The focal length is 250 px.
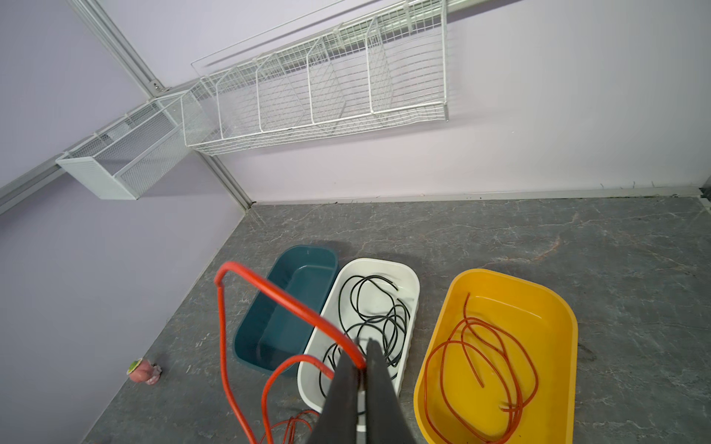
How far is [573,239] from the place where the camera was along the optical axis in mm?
465

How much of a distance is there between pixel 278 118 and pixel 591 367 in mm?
745

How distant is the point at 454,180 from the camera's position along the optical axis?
0.627 metres

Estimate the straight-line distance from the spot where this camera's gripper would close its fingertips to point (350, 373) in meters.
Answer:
0.020

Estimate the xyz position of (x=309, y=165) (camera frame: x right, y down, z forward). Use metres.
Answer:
(-0.149, -0.134, 0.740)

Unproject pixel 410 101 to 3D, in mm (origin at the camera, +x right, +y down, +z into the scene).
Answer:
(106, -219, 523)

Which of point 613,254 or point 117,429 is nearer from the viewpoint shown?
point 613,254

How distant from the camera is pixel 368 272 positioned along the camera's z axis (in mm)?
518

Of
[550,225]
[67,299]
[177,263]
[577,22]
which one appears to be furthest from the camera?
[177,263]

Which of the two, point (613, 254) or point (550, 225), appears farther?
point (550, 225)

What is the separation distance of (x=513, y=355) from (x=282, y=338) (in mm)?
418

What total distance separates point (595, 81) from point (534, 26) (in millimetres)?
141

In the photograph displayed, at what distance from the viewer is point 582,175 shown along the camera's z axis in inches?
20.79

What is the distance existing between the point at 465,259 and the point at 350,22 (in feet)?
1.531

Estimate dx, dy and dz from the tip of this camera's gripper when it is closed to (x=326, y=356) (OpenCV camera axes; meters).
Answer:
(-0.060, 0.193, 0.357)

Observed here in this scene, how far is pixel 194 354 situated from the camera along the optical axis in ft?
1.845

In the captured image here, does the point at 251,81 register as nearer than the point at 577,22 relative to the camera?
No

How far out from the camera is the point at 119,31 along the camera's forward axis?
0.602 metres

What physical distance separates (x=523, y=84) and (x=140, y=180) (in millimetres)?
776

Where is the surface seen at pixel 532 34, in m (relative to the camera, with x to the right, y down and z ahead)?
(0.275, -0.268, 0.397)

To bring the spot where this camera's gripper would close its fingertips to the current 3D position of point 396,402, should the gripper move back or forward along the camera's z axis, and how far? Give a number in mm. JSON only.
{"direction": "back", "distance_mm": 30}

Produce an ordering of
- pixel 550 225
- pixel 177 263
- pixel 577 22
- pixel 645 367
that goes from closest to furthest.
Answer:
pixel 645 367, pixel 577 22, pixel 550 225, pixel 177 263

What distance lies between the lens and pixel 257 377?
48.3 cm

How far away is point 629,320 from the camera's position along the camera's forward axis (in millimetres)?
363

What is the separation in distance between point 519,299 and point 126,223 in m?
0.889

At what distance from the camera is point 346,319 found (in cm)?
49.5

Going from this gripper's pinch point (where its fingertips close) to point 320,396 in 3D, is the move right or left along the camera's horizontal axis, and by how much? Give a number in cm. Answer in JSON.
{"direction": "left", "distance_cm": 6.2}
